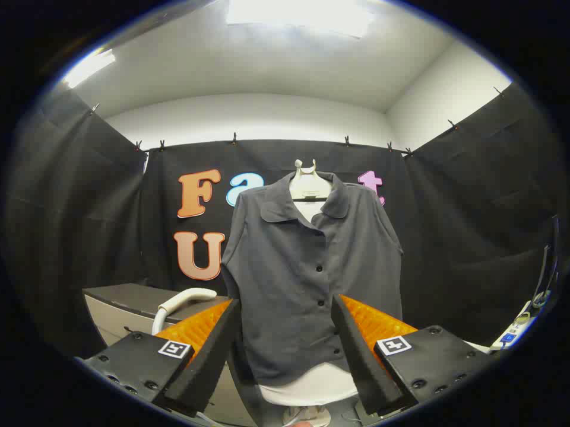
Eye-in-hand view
1. Depth reading at the point at (395, 280), in centimeters?
38 cm.
2. For my depth test, please say which of the point at (140, 175) and the point at (314, 265) is the farther object.
The point at (140, 175).
3. Tell me the distance from the viewpoint to the point at (339, 114). [centimeters]
199 cm.
4. Need the closer of the point at (203, 124) and the point at (168, 319) to the camera.
The point at (168, 319).
5. Please tell me the depth of the point at (260, 198) as seen from the camera. [centimeters]
49 cm.
6. Please give distance of the point at (314, 265) from the point at (140, 175). [centimeters]
132 cm.
7. Distance of the point at (168, 319) relative to the point at (260, 198), in centimeters?
44 cm.
